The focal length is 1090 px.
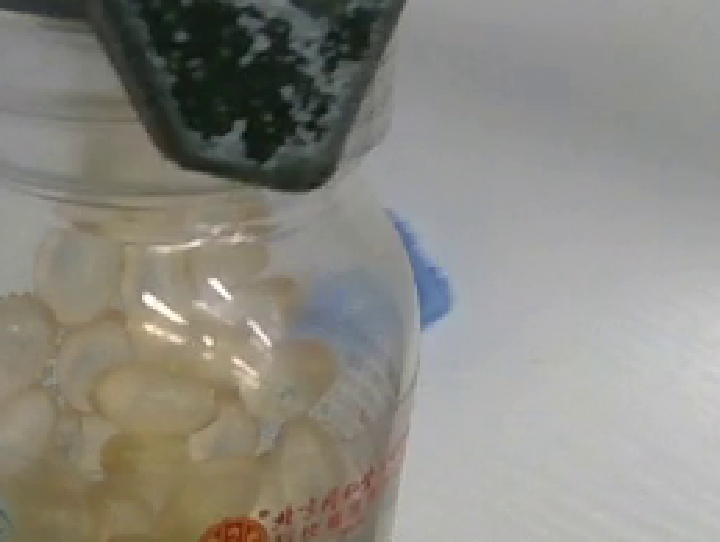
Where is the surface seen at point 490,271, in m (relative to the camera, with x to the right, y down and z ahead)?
(0.040, 0.001, 0.367)

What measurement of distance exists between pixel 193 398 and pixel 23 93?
2.7cm

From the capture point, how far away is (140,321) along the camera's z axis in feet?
0.29

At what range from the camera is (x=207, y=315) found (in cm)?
8.8

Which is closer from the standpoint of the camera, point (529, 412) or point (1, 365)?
point (1, 365)

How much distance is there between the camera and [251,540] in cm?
9.2

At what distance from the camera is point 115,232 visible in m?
0.09

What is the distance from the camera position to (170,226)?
0.286 feet

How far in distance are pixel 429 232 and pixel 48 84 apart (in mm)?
293

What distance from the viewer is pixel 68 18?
8.0 centimetres

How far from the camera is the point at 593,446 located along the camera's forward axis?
353 millimetres

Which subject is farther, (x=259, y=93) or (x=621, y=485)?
(x=621, y=485)

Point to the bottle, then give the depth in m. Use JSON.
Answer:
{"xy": [165, 465], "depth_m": 0.088}

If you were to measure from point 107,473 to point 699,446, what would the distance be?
0.29 m

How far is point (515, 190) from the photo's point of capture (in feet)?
1.22

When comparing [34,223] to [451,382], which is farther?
[451,382]

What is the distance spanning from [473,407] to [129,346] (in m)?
0.28

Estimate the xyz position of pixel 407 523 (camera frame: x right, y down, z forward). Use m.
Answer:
(0.015, 0.082, 0.354)
